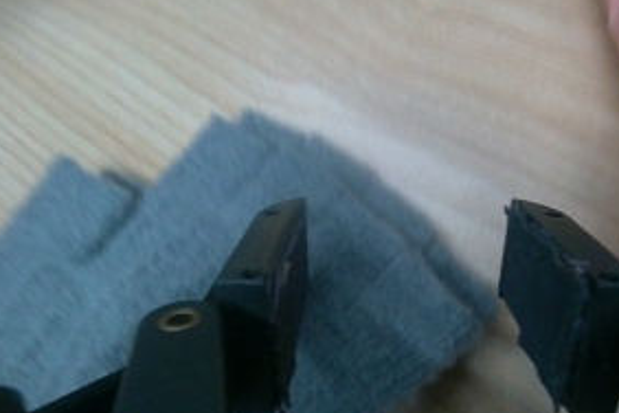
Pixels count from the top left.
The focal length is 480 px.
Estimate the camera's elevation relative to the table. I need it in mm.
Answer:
121
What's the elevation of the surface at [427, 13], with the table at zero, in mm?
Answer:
0
